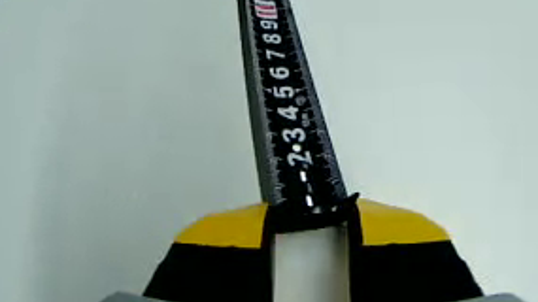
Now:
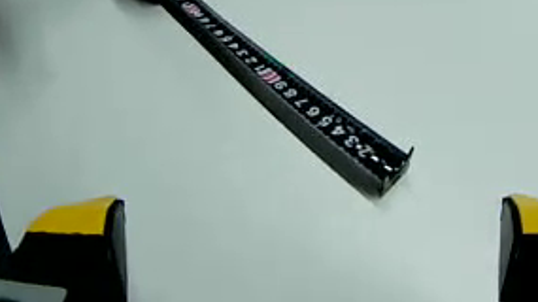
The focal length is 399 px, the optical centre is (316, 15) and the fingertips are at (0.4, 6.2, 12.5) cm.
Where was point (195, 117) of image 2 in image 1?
[170, 25]
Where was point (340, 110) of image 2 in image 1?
[311, 89]
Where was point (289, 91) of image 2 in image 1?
[273, 36]
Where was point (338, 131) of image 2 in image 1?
[289, 113]
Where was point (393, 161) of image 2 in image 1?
[323, 192]
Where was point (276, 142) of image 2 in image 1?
[227, 87]
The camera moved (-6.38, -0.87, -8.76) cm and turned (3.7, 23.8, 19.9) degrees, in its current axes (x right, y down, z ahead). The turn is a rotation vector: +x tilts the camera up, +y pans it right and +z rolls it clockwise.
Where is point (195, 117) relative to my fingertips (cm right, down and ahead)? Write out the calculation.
Match in image 1: (170, 25)
Lens distortion: small
Corrected for the turn = (170, 25) rotated by (-3.7, -23.8, -19.9) degrees = (-43, 156)
Parallax in x = -43 - 195 = -238 px
Pixels from centre = -43 - 316 = -359 px
Depth = (focal length * move right - pixels from centre * move ahead) / parallax = (399 * (-6.38) - (-359) * (-8.76)) / (-238) = (-2545.62 - 3144.84) / (-238) = -5690.46 / (-238) = 23.9 cm
Right of the camera ~ -7.7 cm
Down from the camera ~ 6.5 cm
Offset = (right, down, depth) - fingertips = (-7.7, 6.5, 23.9) - (0.4, 6.2, 12.5) = (-8.1, 0.3, 11.4) cm
Would the fingertips close on that exact spot? no
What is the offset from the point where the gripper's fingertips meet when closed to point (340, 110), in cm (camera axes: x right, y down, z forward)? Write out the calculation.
Match in image 1: (311, 89)
Lens distortion: small
Corrected for the turn = (311, 89) rotated by (-3.7, -23.8, -19.9) degrees = (171, 151)
Parallax in x = 171 - 340 = -169 px
Pixels from centre = 171 - 316 = -145 px
Depth = (focal length * move right - pixels from centre * move ahead) / parallax = (399 * (-6.38) - (-145) * (-8.76)) / (-169) = (-2545.62 - 1270.2) / (-169) = -3815.82 / (-169) = 22.6 cm
Right of the camera = (x - centre x) * depth / focal length = (340 - 316) * 22.6 / 399 = 1.4 cm
Down from the camera = (y - centre y) * depth / focal length = (110 - 15) * 22.6 / 399 = 5.4 cm
Offset = (right, down, depth) - fingertips = (1.4, 5.4, 22.6) - (0.4, 6.2, 12.5) = (1.0, -0.8, 10.1) cm
Would the fingertips close on that exact spot? no
